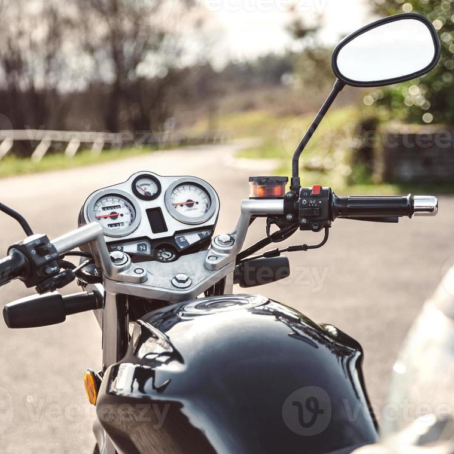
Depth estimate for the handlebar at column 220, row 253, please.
61.6 in.
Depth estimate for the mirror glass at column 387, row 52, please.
60.9 in.
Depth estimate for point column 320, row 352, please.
55.5 in.
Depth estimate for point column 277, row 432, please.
53.1 in.
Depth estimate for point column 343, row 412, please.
54.6 in.
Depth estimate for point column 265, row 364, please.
54.0 in.
